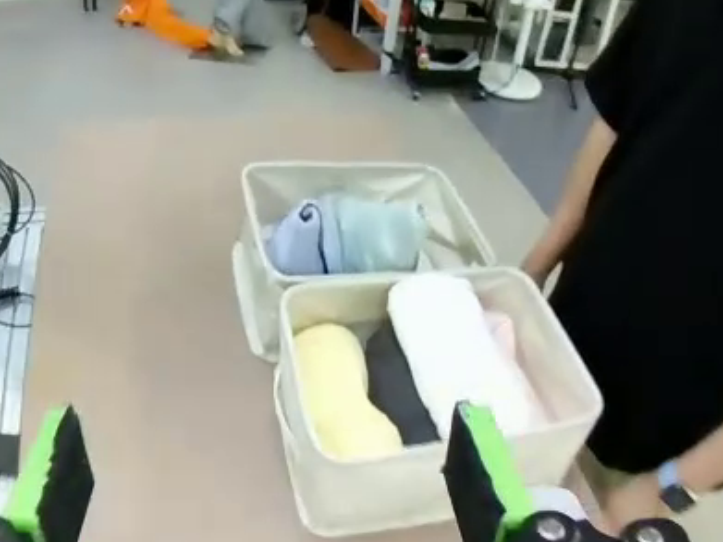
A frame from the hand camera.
Which of the roll bin at pixel (422, 476) or the pink roll at pixel (496, 354) is the shorter distance from the camera? Answer: The roll bin.
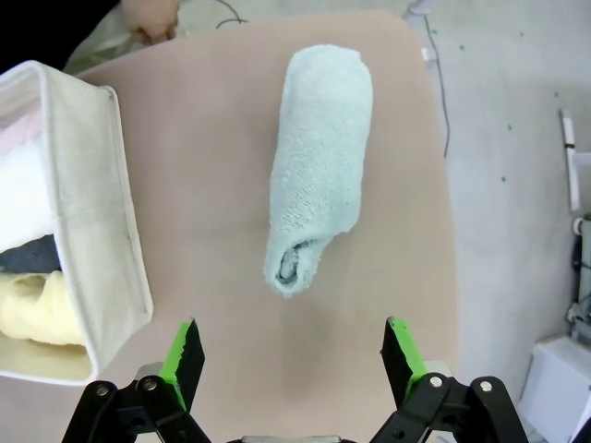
Which of the teal towel at pixel (314, 166) or point (506, 82) is the shorter distance from the camera? Answer: The teal towel at pixel (314, 166).
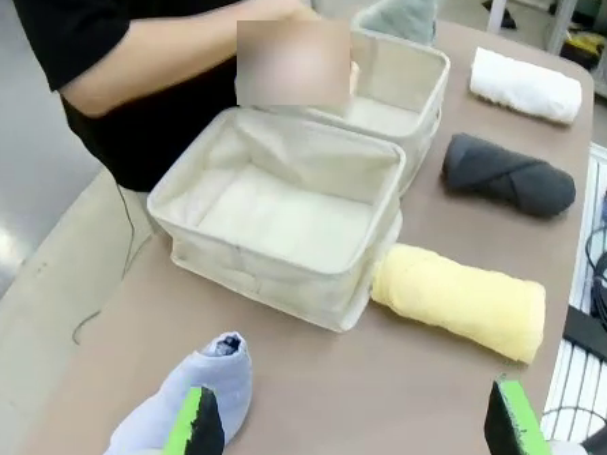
Which of point (0, 11) or point (78, 190) is the shorter distance from the camera? Answer: Point (78, 190).
